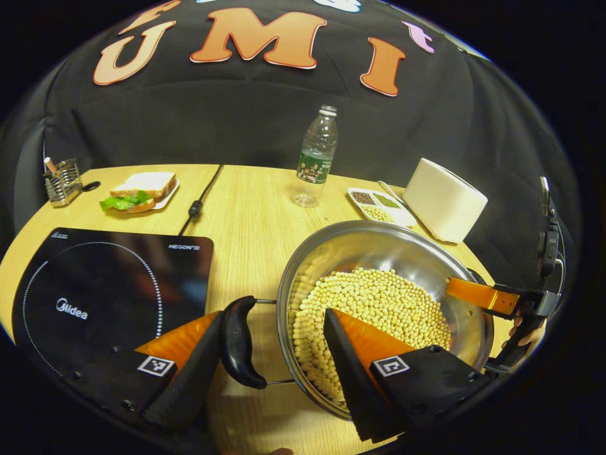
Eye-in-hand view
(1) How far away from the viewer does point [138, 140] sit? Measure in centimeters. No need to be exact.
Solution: ~39 cm
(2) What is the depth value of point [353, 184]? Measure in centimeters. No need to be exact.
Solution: ~56 cm
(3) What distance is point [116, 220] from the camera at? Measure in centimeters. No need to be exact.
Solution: ~22 cm
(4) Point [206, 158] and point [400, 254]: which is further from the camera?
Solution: Point [206, 158]
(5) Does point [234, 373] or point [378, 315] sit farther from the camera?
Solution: Point [378, 315]
